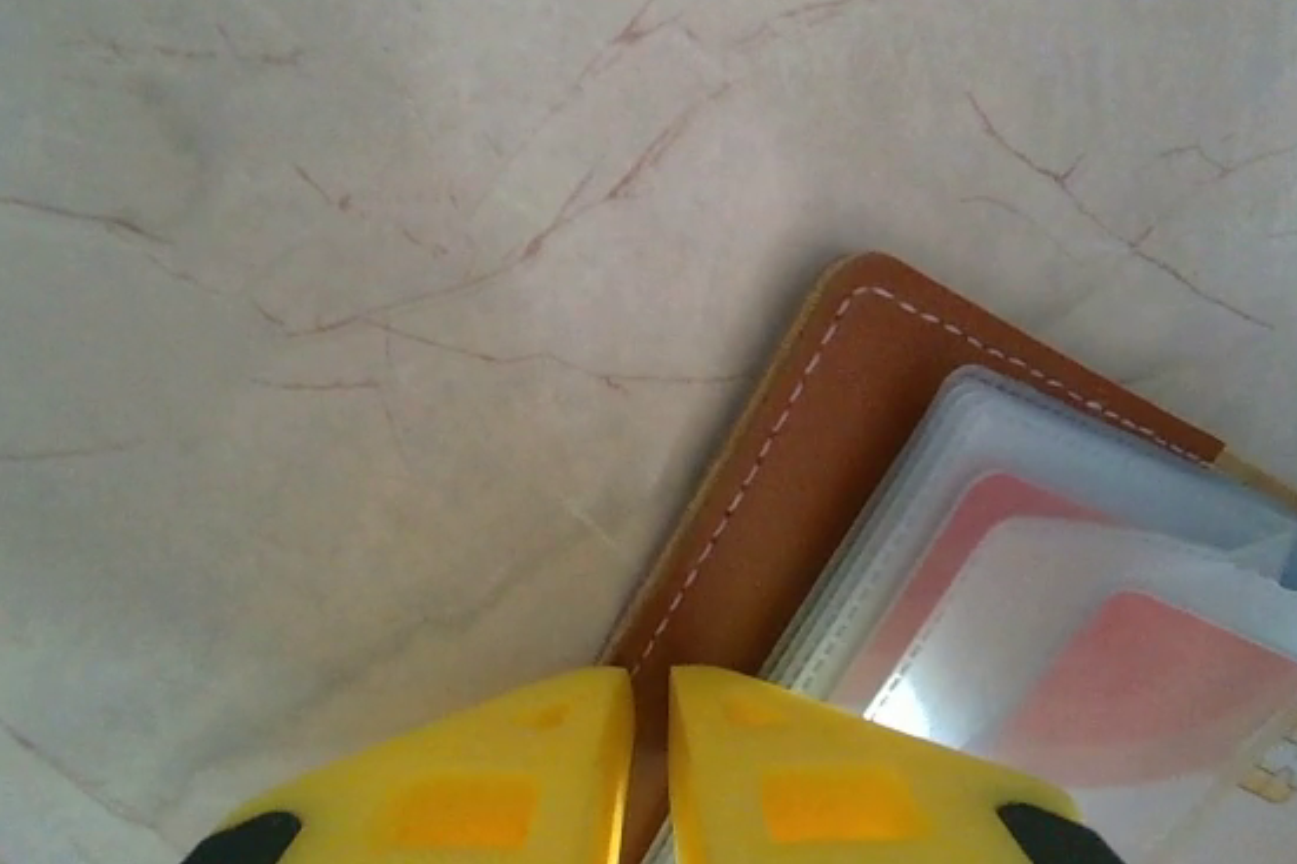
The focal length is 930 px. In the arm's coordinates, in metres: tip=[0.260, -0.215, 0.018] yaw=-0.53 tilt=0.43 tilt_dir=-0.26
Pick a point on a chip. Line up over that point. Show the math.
Chip: pixel (1295, 756)
Spot straight below the gripper: (644, 712)
Offset right in the image ~ 0.063 m
Offset up in the image ~ -0.007 m
Image right, in the arm's axes = (cos(yaw), sin(yaw)) = (cos(-0.53), sin(-0.53)) = (0.863, -0.506)
Image up, in the arm's axes = (-sin(yaw), cos(yaw)) = (0.506, 0.863)
Move = offset right * image right + offset up * image up = 0.063 * (0.863, -0.506) + (-0.007) * (0.506, 0.863) = (0.051, -0.038) m
Target = tip + move = (0.260, -0.215) + (0.051, -0.038) = (0.311, -0.253) m
Distance to move = sqrt(0.051**2 + (-0.038)**2) = 0.064 m
Lined up already (within 0.02 m)? 0.064 >= 0.02, so no
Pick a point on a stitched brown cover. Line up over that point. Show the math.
Stitched brown cover: pixel (839, 408)
Spot straight below the gripper: (644, 712)
Offset right in the image ~ 0.019 m
Offset up in the image ~ 0.032 m
Image right, in the arm's axes = (cos(yaw), sin(yaw)) = (cos(-0.53), sin(-0.53)) = (0.863, -0.506)
Image up, in the arm's axes = (-sin(yaw), cos(yaw)) = (0.506, 0.863)
Move = offset right * image right + offset up * image up = 0.019 * (0.863, -0.506) + 0.032 * (0.506, 0.863) = (0.033, 0.018) m
Target = tip + move = (0.260, -0.215) + (0.033, 0.018) = (0.293, -0.197) m
Distance to move = sqrt(0.033**2 + 0.018**2) = 0.038 m
Lined up already (within 0.02 m)? 0.038 >= 0.02, so no
